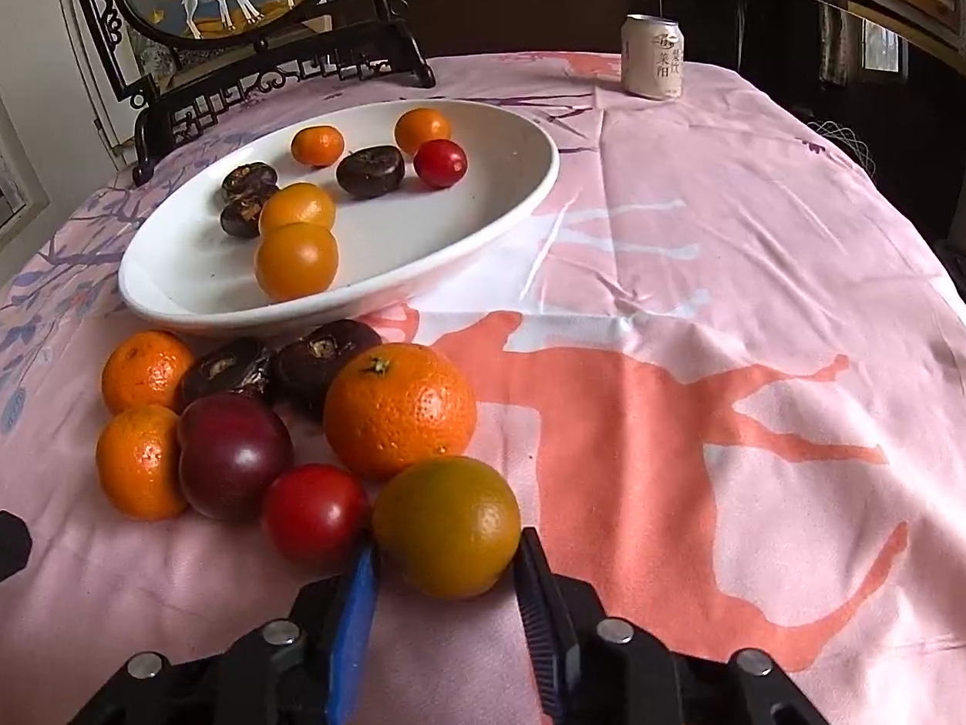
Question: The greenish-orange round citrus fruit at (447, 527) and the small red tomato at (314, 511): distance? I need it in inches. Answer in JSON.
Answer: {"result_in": 1.4}

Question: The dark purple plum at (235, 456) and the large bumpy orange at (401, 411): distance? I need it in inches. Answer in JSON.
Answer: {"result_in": 2.0}

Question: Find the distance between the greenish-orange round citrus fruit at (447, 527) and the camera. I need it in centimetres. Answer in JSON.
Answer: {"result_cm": 10.4}

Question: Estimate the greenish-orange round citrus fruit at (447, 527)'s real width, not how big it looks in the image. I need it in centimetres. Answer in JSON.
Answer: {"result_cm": 3.4}

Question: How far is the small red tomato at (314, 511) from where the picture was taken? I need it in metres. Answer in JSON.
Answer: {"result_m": 0.118}

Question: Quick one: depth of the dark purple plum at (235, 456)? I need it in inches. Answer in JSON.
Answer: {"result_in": 5.0}

